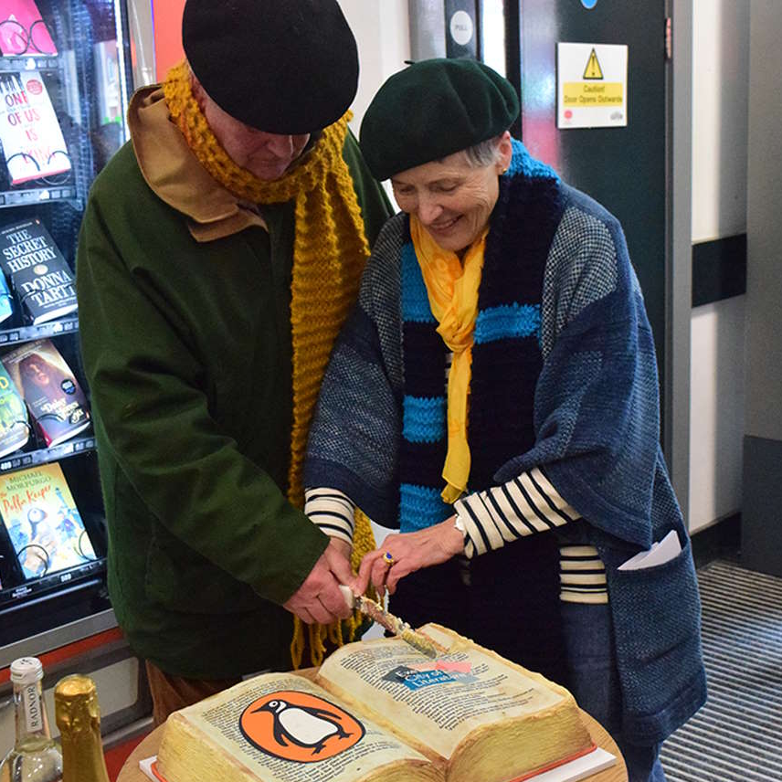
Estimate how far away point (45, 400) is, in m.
2.617
